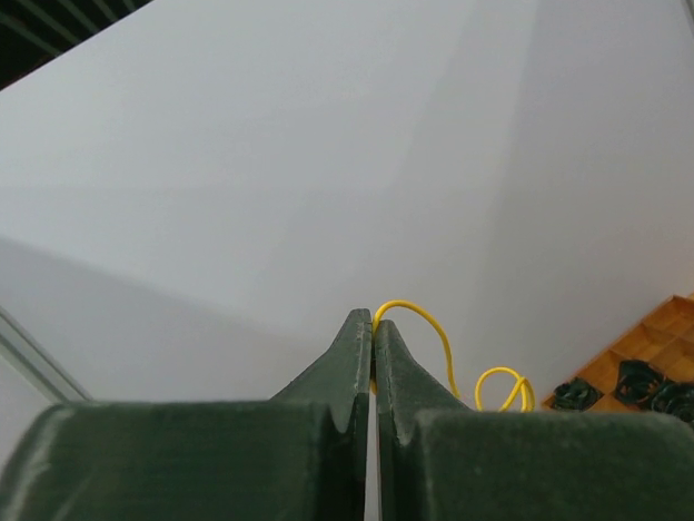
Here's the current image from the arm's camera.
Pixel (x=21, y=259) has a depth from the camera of 67.4 centimeters.
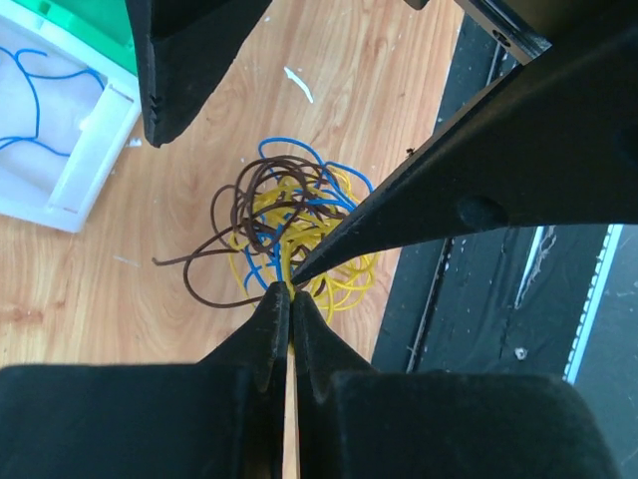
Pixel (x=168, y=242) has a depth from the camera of 33.7 centimeters.
